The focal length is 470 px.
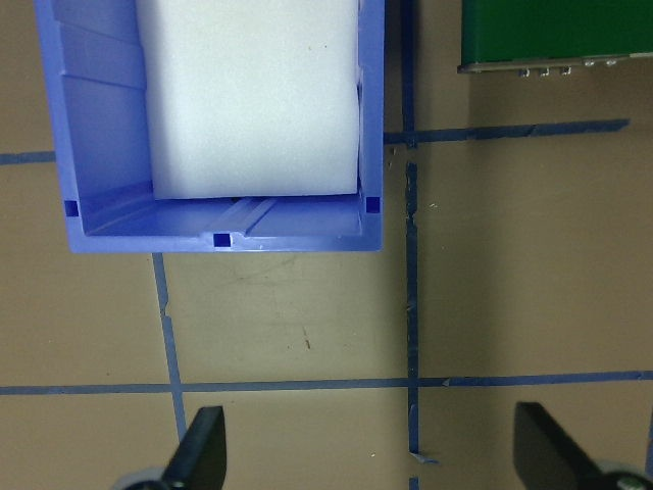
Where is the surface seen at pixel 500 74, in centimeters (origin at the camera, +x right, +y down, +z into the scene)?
(14.1, -14.3, 39.3)

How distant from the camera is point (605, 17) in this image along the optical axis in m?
0.316

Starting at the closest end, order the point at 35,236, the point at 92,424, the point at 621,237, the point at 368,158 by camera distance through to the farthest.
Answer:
the point at 368,158 < the point at 621,237 < the point at 35,236 < the point at 92,424

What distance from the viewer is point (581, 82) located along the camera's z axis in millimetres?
390

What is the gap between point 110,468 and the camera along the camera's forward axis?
52.3 centimetres

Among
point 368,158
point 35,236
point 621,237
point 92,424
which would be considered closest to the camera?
point 368,158

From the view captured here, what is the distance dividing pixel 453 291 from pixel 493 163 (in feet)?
0.400

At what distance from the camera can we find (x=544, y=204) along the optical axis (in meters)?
0.419

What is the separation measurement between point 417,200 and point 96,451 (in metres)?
0.440

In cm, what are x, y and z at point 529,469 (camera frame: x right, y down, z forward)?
(5.5, 6.2, 13.1)

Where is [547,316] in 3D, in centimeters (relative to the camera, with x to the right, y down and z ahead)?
(20.5, 6.7, 44.6)

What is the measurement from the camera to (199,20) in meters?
0.367

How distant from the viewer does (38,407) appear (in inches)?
20.02

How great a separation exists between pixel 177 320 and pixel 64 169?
21.3 cm

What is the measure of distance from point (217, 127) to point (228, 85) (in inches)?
1.34

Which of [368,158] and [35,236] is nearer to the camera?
[368,158]

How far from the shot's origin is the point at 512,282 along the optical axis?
439 millimetres

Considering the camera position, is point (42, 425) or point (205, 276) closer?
point (205, 276)

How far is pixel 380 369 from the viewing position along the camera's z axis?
1.544 feet

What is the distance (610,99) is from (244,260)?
1.143 ft

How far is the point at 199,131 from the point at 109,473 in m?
0.399

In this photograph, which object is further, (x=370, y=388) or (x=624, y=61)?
(x=370, y=388)

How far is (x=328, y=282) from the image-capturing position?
1.478 ft
